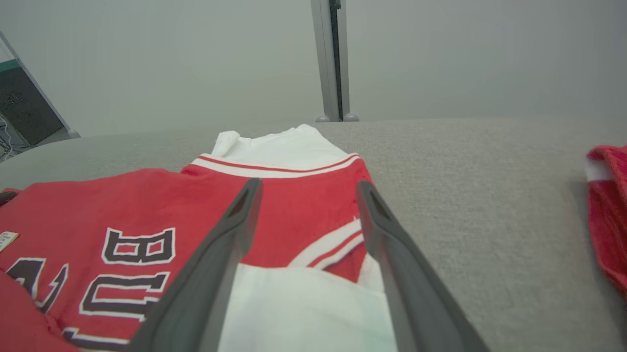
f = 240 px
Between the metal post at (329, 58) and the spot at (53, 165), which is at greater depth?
the metal post at (329, 58)

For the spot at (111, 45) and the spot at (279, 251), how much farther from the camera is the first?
approximately 46.8 centimetres

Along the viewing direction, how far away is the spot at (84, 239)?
approximately 17.0 centimetres

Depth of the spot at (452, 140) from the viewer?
approximately 23.6 centimetres

